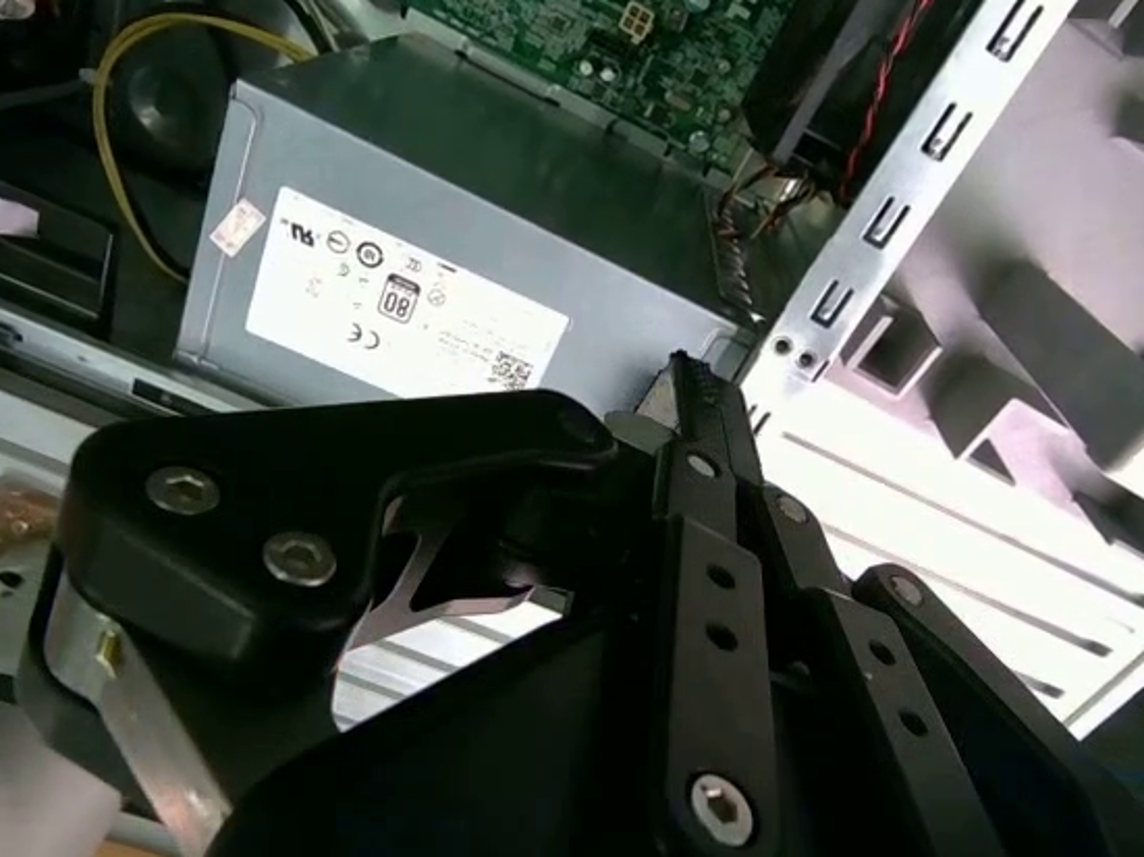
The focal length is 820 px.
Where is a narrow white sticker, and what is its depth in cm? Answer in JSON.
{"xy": [356, 299], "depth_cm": 21.4}
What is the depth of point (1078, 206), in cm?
34.0
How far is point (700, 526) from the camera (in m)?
0.100
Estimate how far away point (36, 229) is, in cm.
21.3
